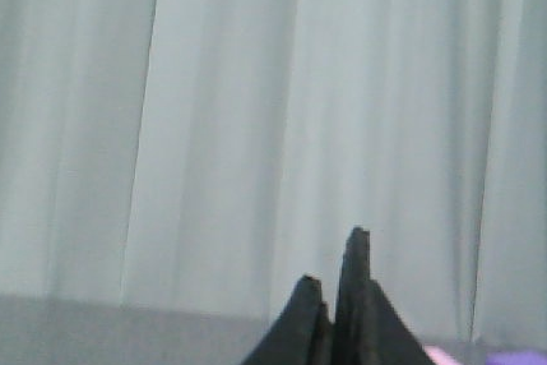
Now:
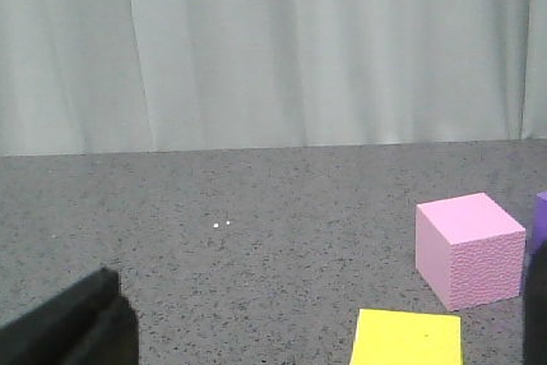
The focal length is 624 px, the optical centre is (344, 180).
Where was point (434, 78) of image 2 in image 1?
[395, 268]
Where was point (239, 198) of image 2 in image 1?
[197, 346]
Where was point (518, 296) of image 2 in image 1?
out of view
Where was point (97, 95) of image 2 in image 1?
[80, 239]
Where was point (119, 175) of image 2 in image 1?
[80, 315]
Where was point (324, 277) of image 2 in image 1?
out of view
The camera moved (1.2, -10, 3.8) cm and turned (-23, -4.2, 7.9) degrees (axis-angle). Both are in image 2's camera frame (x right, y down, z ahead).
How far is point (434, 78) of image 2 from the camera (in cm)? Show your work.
Same point in image 1: (395, 268)
Lens distortion: small
Without the rotation = (395, 268) rotated by (23, 4.2, -7.9) degrees = (438, 2)
Parallax in y = 2 - 78 = -76 px
Pixels from centre = 2 - 180 = -178 px
Depth = (focal length × move down - pixels from centre × move ahead) / parallax = (624 × (-10) - (-178) × 3.8) / (-76) = (-6240 - (-676.4)) / (-76) = -5563.6 / (-76) = 73.2 cm
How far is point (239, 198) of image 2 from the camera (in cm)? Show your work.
Same point in image 1: (197, 346)
Lens distortion: small
Without the rotation = (197, 346) rotated by (23, 4.2, -7.9) degrees = (255, 106)
Parallax in y = 106 - 198 = -92 px
Pixels from centre = 106 - 180 = -74 px
Depth = (focal length × move down - pixels from centre × move ahead) / parallax = (624 × (-10) - (-74) × 3.8) / (-92) = (-6240 - (-281.2)) / (-92) = -5958.8 / (-92) = 64.8 cm
